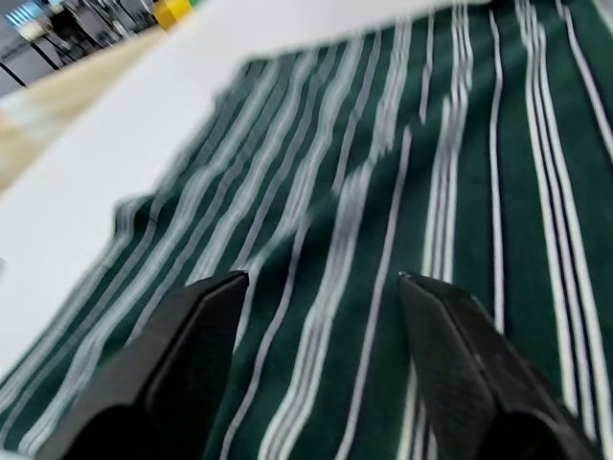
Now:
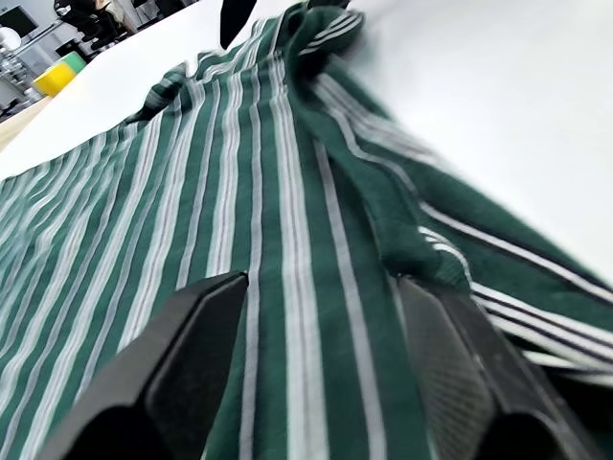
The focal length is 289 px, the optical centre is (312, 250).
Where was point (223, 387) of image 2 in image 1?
on the gripper
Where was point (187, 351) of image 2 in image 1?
on the gripper
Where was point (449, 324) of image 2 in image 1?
on the gripper
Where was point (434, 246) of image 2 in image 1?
out of view
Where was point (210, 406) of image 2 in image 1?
on the gripper
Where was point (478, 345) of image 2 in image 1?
on the gripper
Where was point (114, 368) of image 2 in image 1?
on the gripper
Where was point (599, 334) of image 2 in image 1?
out of view
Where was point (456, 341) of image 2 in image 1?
on the gripper
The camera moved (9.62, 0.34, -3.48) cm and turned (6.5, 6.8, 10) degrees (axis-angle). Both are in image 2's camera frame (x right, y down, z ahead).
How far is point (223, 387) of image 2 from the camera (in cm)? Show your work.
Same point in image 1: it moves with the camera, so can't triangulate
Depth ≈ 7.9 cm
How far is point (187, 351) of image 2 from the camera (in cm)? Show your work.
Same point in image 1: it moves with the camera, so can't triangulate
Depth ≈ 6.2 cm
